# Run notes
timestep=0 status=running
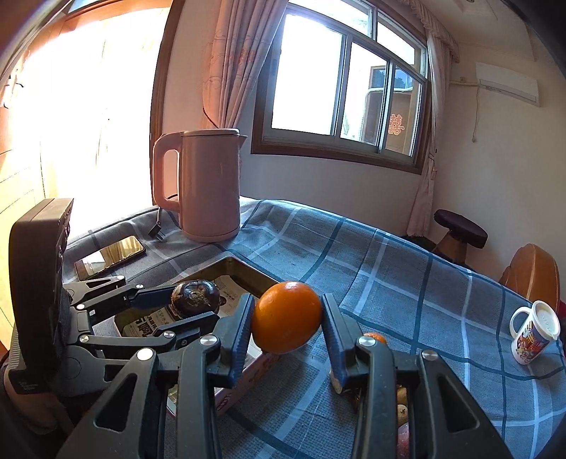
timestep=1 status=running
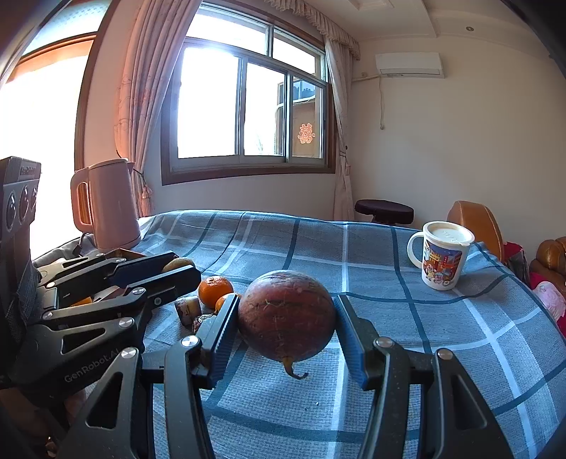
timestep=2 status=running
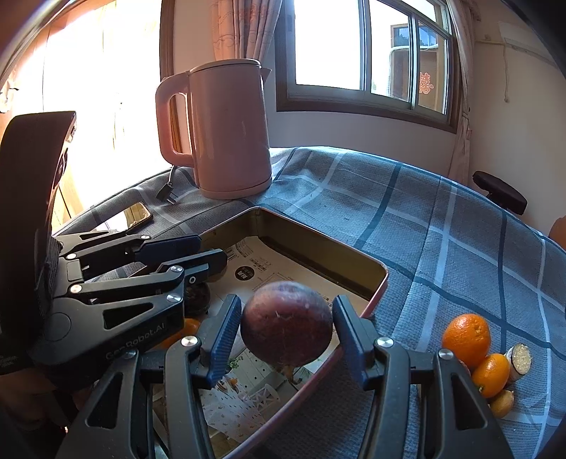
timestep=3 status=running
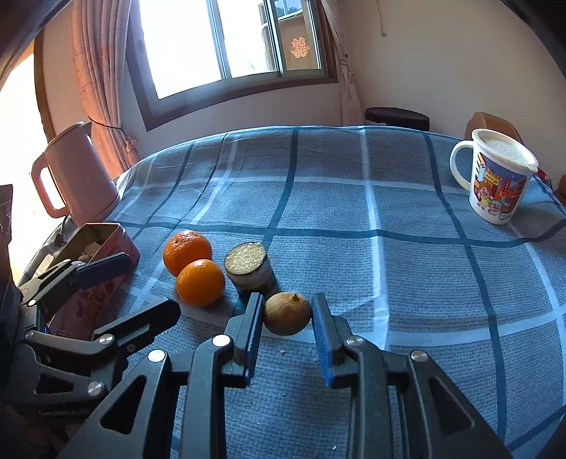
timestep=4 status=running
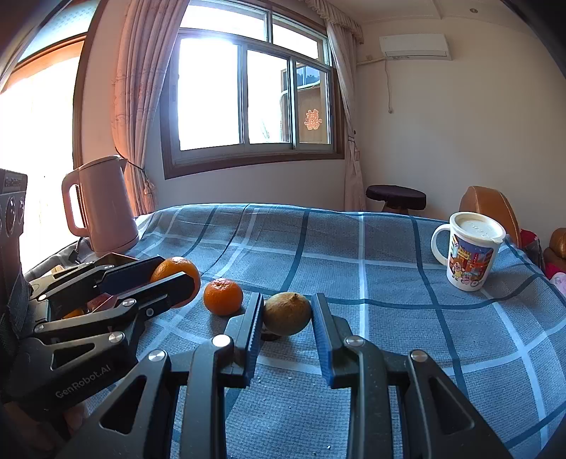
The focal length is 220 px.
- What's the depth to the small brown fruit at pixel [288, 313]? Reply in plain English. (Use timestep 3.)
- The small brown fruit at pixel [288, 313] sits 0.11 m from the camera.
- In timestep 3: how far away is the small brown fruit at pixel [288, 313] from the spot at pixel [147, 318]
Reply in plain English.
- As the crow flies, the spot at pixel [147, 318] to the small brown fruit at pixel [288, 313] is 0.08 m.
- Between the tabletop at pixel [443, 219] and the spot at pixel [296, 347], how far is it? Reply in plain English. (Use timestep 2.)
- The Euclidean distance from the spot at pixel [296, 347] to the tabletop at pixel [443, 219] measures 0.29 m.
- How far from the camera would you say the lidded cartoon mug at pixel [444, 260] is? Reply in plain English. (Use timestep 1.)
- Relative to the camera, the lidded cartoon mug at pixel [444, 260] sits at a depth of 0.28 m.
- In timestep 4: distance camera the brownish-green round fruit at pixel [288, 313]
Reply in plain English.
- The estimated depth of the brownish-green round fruit at pixel [288, 313] from the camera is 0.11 m.
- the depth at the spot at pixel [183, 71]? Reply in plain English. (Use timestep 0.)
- The range from the camera to the spot at pixel [183, 71] is 0.72 m.
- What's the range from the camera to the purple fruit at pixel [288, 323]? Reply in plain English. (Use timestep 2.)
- The purple fruit at pixel [288, 323] has a depth from the camera of 0.09 m.
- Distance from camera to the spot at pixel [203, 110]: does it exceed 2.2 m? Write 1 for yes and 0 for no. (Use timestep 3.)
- 0
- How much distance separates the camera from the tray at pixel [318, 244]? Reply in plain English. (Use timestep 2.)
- The tray at pixel [318, 244] sits 0.19 m from the camera.
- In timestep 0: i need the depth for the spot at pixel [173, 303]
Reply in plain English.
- As far as I can tell, the spot at pixel [173, 303] is 0.16 m from the camera.
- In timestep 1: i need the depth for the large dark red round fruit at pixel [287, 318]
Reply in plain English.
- Relative to the camera, the large dark red round fruit at pixel [287, 318] sits at a depth of 0.09 m.
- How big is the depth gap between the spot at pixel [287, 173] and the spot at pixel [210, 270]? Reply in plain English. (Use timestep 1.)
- Relative to the spot at pixel [210, 270], the spot at pixel [287, 173] is further back by 1.47 m.
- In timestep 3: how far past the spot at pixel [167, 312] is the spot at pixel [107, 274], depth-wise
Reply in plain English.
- With the spot at pixel [167, 312] set to zero depth, the spot at pixel [107, 274] sits at 0.03 m.
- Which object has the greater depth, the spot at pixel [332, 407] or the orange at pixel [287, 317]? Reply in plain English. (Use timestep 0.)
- Comparing the spot at pixel [332, 407] with the orange at pixel [287, 317], the object at greater depth is the spot at pixel [332, 407].
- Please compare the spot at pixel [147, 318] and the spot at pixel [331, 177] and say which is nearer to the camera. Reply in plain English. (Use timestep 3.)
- Of the spot at pixel [147, 318] and the spot at pixel [331, 177], the camera is closer to the spot at pixel [147, 318].
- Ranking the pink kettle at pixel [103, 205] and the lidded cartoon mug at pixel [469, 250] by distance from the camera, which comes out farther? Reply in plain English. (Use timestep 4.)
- As for the pink kettle at pixel [103, 205] and the lidded cartoon mug at pixel [469, 250], the farther away is the pink kettle.
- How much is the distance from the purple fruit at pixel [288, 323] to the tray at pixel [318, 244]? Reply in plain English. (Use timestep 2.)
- The distance of the purple fruit at pixel [288, 323] from the tray at pixel [318, 244] is about 0.11 m.
